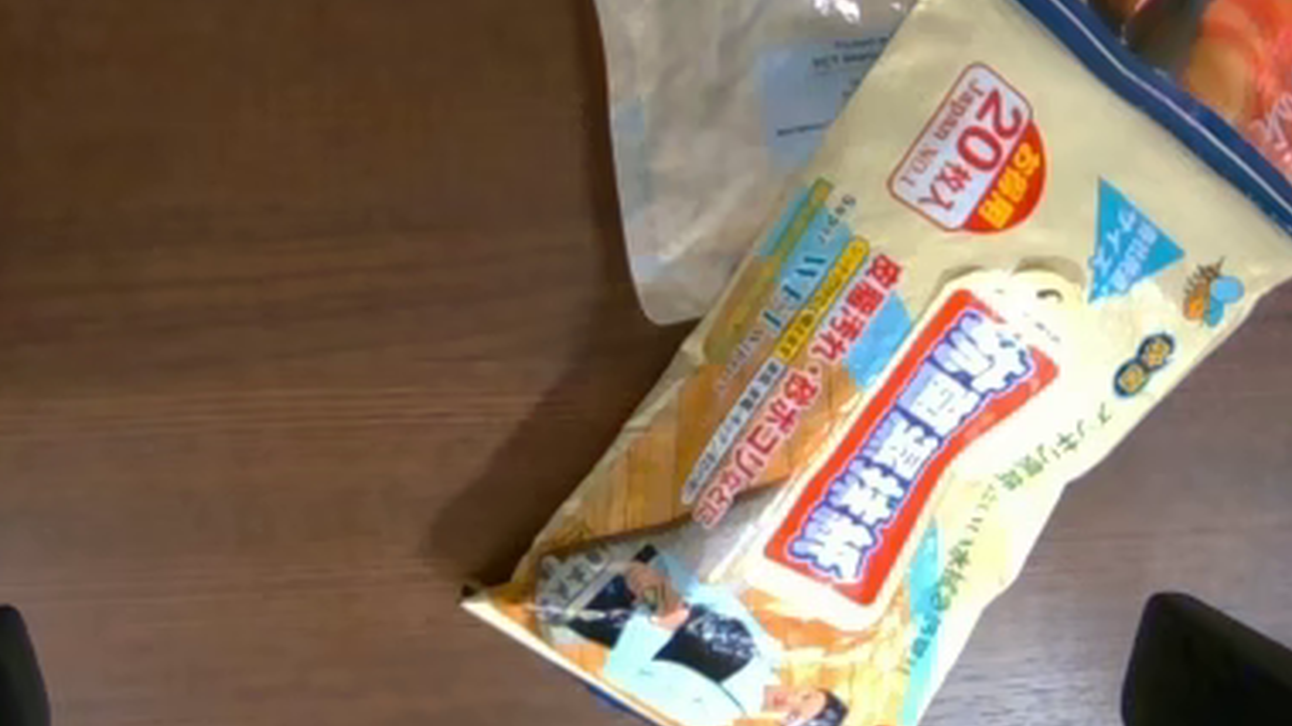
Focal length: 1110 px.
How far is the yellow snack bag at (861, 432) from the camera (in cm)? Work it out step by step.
True size: about 21.2 cm
Endpoints: (630, 704), (1163, 79)
Size in the image = sqrt((1163 - 630)^2 + (704 - 79)^2) = 821 px
Depth = focal length * true size / size in the image = 1110 * 21.2 / 821 = 28.7 cm
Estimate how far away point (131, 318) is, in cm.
29.2
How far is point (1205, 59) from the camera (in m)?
0.308
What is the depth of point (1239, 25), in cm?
30.9
